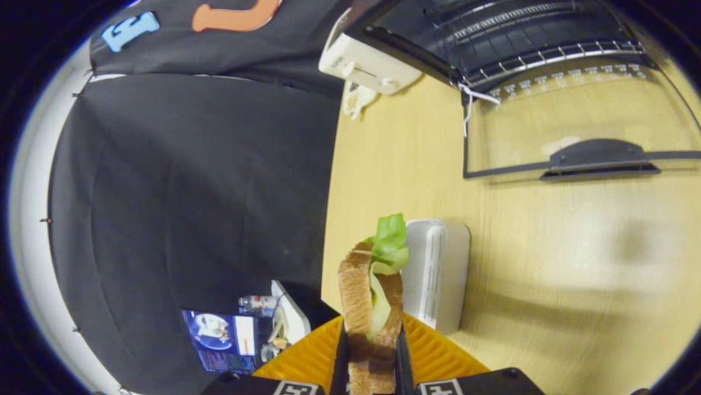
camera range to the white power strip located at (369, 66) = 12.3 inches.
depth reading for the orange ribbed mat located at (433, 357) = 3.0 inches.
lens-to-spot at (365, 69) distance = 12.5 inches.
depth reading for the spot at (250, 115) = 34.4 inches.
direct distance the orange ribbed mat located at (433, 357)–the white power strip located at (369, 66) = 15.1 inches.
